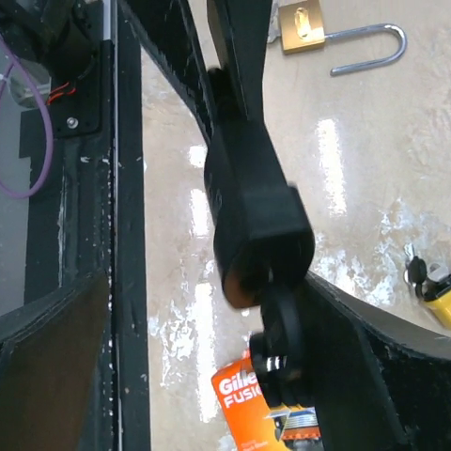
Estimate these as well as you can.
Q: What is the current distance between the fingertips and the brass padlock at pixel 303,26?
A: Distance from the fingertips to the brass padlock at pixel 303,26: 369 mm.
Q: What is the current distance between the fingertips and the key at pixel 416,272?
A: Distance from the fingertips to the key at pixel 416,272: 264 mm.
